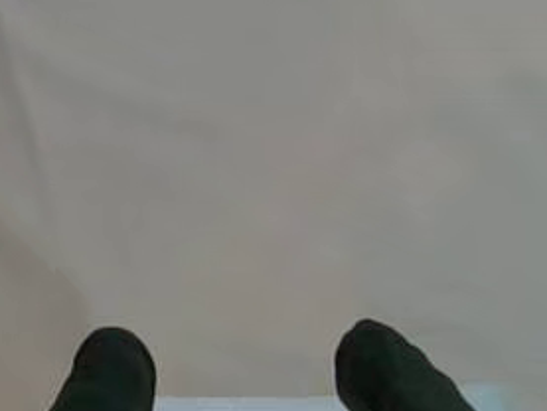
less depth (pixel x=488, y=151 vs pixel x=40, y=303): pixel x=40, y=303
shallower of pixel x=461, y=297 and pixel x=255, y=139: pixel x=461, y=297
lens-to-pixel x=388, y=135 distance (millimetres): 404
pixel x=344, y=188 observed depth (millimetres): 369
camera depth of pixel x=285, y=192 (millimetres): 365
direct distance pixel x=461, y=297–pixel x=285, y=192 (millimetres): 91
